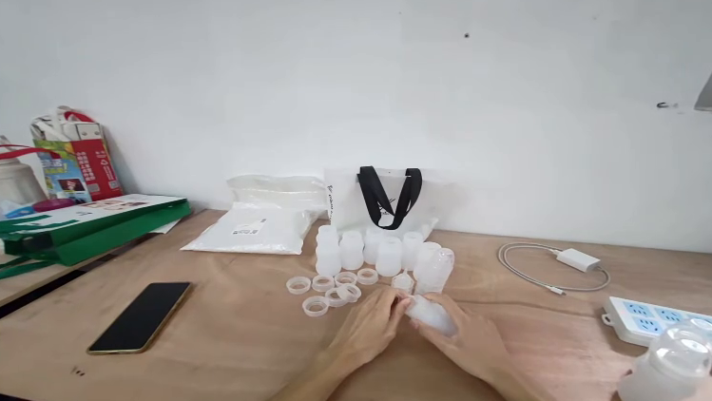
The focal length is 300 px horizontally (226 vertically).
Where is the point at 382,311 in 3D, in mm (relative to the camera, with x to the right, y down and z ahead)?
(35, 197, 414)

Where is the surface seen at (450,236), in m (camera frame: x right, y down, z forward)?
(0.252, 0.126, 0.807)

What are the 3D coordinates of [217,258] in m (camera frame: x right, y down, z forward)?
(-0.308, 0.169, 0.682)

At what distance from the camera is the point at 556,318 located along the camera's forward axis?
20.25 inches

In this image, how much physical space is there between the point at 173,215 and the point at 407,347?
754 mm

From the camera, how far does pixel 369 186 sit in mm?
591

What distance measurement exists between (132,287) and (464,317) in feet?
1.97

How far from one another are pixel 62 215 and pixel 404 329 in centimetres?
81.5

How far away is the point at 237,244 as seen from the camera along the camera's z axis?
2.291ft

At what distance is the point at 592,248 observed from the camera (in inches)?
29.41

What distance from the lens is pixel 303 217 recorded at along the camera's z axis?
2.536 feet

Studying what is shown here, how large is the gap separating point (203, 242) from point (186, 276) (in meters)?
0.12

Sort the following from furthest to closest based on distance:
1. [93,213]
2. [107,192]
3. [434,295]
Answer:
1. [107,192]
2. [93,213]
3. [434,295]

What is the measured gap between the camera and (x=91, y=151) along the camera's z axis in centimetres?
83.6

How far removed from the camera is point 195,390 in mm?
402

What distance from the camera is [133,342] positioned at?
0.46 metres

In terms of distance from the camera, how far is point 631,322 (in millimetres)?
473

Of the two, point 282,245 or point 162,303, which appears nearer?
point 162,303

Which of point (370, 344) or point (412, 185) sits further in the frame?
point (412, 185)

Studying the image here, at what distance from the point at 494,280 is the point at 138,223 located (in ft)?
2.81

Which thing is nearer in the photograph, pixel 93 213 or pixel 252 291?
pixel 252 291

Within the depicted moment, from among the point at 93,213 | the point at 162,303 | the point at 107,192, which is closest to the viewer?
the point at 162,303

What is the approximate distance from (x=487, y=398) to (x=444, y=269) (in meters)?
0.21
